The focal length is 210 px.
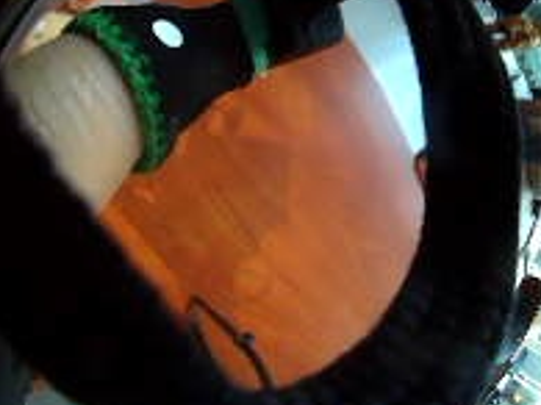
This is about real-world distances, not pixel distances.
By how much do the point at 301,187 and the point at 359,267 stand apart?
0.497 feet

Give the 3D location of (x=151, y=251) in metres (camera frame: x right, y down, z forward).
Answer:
(-0.149, 0.055, 0.240)

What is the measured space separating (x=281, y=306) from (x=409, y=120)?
34.1cm

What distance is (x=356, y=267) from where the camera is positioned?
283 mm

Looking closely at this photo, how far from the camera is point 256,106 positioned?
242 millimetres

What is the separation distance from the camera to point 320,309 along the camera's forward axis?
281 mm

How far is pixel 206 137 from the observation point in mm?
239

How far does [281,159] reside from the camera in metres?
0.252

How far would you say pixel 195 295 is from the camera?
0.822 feet

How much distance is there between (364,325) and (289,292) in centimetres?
16.7

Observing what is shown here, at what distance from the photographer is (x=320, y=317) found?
28.3cm

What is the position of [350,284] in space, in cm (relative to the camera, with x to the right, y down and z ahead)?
(12.0, 12.3, 28.5)

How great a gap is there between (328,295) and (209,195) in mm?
216

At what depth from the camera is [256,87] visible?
239mm

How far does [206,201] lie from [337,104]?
0.665 feet

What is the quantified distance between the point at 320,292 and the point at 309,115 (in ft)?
0.796

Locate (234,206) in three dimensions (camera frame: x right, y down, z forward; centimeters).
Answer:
(-4.3, 0.4, 25.0)

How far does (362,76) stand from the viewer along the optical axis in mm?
255
